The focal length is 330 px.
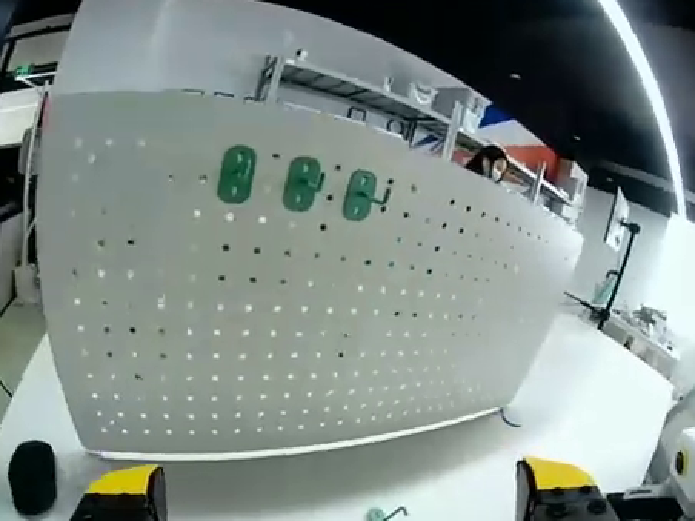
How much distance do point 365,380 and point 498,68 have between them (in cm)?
346.3

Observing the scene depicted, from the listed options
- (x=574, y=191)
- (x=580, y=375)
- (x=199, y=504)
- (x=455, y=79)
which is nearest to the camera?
(x=199, y=504)

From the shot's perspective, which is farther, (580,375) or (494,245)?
(580,375)

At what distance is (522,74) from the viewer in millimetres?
2570

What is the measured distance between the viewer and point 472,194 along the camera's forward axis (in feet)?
1.075

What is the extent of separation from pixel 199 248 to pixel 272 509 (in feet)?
0.909

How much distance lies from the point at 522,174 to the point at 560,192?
88.1 cm

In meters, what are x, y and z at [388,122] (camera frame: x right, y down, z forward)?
(0.387, -1.334, 2.905)

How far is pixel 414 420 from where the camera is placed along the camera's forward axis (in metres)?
0.431

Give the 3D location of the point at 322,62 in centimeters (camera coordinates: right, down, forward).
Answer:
(-20.3, -177.0, 248.8)

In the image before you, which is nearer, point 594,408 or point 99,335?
point 99,335

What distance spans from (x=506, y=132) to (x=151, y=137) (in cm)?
439.6

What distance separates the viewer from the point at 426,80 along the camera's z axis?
2893mm

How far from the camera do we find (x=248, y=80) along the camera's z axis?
2.333 metres

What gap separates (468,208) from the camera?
1.098ft

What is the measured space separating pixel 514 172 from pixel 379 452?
148.94 inches

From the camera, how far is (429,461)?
0.387 meters

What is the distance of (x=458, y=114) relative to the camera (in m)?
2.507

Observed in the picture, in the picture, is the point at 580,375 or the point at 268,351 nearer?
the point at 268,351

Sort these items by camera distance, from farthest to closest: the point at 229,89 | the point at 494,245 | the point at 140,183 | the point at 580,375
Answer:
the point at 229,89, the point at 580,375, the point at 494,245, the point at 140,183

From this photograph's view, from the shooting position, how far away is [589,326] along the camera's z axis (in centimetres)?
151.5

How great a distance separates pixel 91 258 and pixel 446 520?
464mm

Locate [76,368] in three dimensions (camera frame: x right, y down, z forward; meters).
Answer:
(-0.252, 0.086, 0.211)
